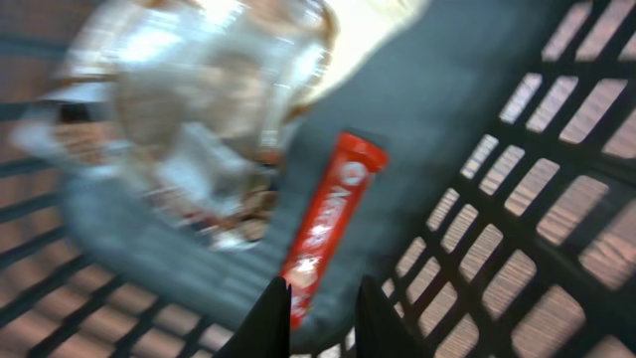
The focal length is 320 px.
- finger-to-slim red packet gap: 123 millimeters.
